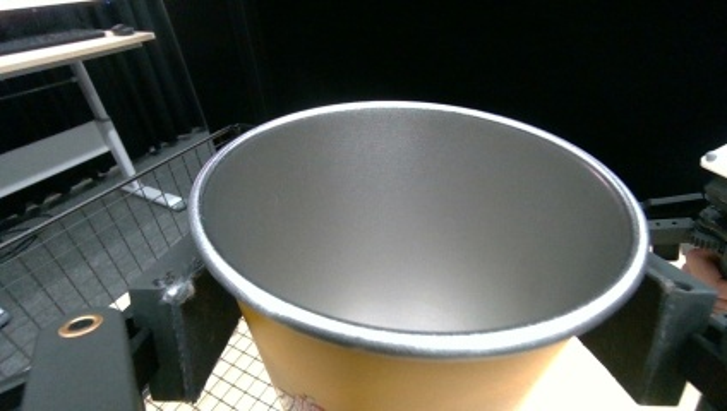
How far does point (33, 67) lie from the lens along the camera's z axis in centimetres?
115.3

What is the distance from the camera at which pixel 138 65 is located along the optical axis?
2012 millimetres

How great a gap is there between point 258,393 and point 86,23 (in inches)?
75.20

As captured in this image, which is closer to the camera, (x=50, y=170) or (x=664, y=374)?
(x=664, y=374)

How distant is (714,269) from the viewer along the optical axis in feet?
0.954

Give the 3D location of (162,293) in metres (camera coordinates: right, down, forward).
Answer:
(-0.034, 0.015, 0.062)

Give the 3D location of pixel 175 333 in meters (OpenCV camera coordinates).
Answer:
(-0.032, 0.022, 0.064)

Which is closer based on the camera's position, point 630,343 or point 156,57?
point 630,343

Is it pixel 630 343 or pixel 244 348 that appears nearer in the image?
pixel 630 343

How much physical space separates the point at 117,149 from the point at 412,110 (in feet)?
6.577

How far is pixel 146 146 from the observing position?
219.5 cm

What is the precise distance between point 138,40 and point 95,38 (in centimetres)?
16.9

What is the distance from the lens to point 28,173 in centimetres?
153.7

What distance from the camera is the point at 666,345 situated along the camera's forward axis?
0.067 metres

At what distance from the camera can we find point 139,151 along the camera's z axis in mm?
2169

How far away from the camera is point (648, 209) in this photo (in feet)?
0.984

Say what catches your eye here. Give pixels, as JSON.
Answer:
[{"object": "cup", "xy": [412, 281]}]

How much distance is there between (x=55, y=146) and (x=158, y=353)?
201.9 centimetres
